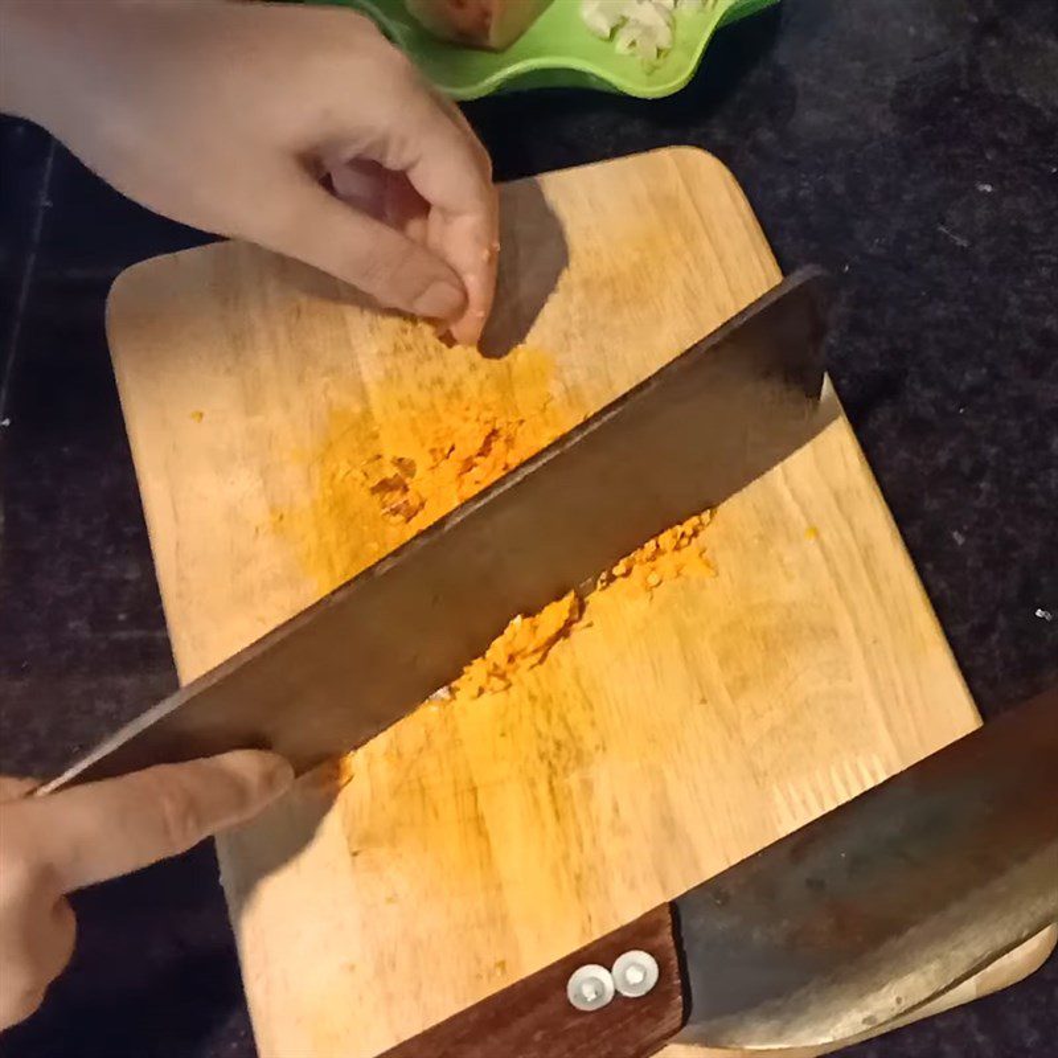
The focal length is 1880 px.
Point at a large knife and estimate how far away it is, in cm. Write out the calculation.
Pixel: (504, 550)
Edges: (44, 788), (821, 344)
Size in pixels = √((821 − 44)² + (788 − 344)²) = 895 px
Real size ≈ 22.0 cm
Depth = focal length × real size / size in pixels = 1880 × 22.0 / 895 = 46.2 cm
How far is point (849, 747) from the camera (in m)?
0.47
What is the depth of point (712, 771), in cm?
47.0
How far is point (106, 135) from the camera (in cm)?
47.1
